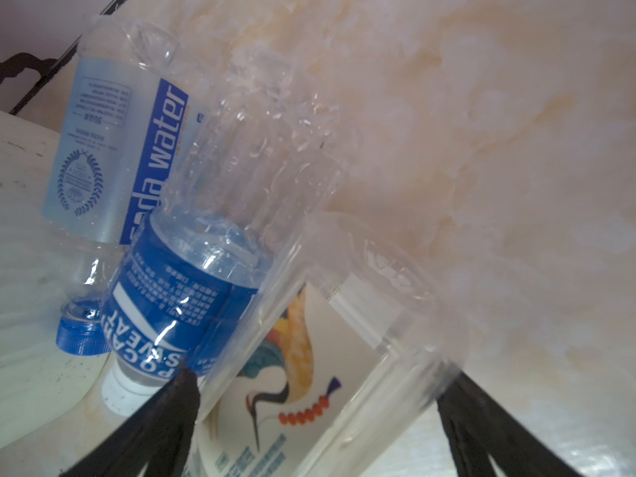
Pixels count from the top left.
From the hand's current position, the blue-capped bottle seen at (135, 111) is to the left.
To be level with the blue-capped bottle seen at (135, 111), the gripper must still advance 0.069 m.
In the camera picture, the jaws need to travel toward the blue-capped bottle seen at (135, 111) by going up.
